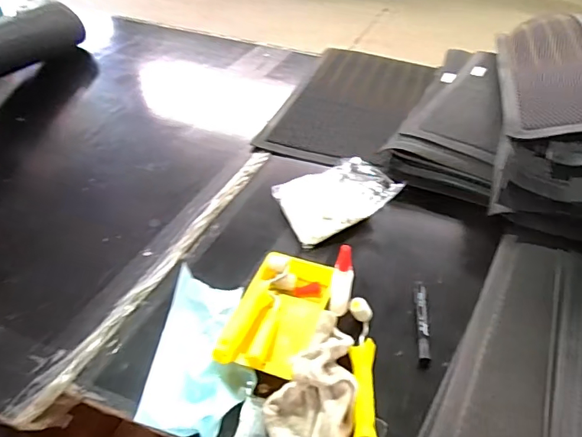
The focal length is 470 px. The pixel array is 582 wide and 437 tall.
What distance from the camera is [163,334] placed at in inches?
27.13

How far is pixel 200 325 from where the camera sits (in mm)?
693

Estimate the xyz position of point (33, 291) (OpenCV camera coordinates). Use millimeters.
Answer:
(-382, 109, 750)

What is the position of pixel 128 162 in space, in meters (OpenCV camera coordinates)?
(-0.337, -0.118, 1.025)

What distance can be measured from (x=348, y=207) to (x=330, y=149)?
0.263 m

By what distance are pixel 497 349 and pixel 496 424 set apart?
116 millimetres

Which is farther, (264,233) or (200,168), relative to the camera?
(200,168)

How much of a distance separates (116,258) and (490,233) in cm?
66.7

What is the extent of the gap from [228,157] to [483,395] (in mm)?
677

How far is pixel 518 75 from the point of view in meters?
0.978

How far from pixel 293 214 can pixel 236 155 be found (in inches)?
9.46

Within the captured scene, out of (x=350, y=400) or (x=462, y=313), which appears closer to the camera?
(x=350, y=400)

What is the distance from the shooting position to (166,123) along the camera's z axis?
1180 millimetres

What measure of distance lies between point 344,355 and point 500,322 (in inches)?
9.86

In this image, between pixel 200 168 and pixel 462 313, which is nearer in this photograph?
pixel 462 313

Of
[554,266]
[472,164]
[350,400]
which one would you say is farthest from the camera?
[472,164]

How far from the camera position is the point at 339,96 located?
4.068 ft

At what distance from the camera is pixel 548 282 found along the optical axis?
720 mm

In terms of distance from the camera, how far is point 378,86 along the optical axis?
1.292 metres

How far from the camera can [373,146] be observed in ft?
3.571

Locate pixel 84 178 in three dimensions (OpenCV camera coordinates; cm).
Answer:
(-39.9, -7.8, 96.6)

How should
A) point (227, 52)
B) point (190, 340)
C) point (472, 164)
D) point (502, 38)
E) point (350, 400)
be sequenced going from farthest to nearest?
1. point (227, 52)
2. point (502, 38)
3. point (472, 164)
4. point (190, 340)
5. point (350, 400)

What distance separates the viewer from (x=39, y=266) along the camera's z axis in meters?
0.776
